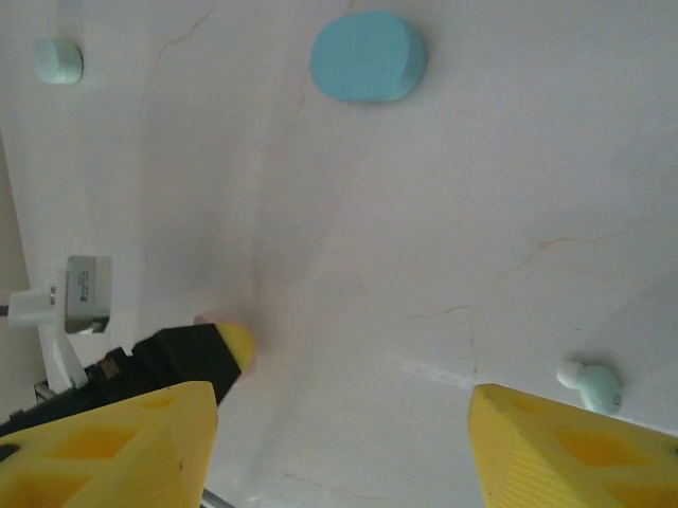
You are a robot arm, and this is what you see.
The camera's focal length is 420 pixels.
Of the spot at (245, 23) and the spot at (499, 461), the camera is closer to the spot at (499, 461).
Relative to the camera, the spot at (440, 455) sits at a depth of 0.244m.
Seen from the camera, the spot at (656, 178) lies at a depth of 0.163m.
